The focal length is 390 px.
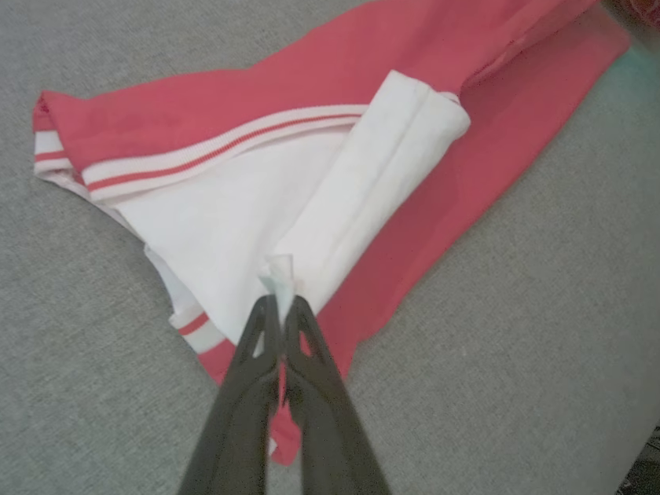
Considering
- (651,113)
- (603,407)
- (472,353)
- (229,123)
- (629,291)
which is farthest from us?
(651,113)

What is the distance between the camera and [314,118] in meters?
0.180

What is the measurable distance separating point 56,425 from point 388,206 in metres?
0.146

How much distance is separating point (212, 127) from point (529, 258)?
0.609 feet

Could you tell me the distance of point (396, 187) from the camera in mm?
142

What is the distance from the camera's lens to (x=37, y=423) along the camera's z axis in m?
0.124

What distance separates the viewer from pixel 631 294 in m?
0.262

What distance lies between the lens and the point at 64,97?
0.517 feet

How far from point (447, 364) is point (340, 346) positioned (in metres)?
0.059

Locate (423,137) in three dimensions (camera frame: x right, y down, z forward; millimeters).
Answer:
(34, -41, 153)

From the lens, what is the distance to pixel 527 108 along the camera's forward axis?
26.5cm

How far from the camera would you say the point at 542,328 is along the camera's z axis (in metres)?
0.223

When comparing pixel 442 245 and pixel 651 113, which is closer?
pixel 442 245

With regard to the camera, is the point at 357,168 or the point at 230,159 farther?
the point at 230,159

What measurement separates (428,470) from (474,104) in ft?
0.672

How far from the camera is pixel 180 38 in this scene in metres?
0.206

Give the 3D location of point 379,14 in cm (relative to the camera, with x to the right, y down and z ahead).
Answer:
(2.7, -13.2, 23.1)

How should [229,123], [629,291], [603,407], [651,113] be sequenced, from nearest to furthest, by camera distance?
[229,123], [603,407], [629,291], [651,113]

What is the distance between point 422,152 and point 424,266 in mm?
66

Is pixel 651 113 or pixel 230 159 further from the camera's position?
pixel 651 113

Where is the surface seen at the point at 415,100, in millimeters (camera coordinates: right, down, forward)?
(32, -56, 157)

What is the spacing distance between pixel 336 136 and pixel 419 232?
0.064m

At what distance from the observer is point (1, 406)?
0.121 meters
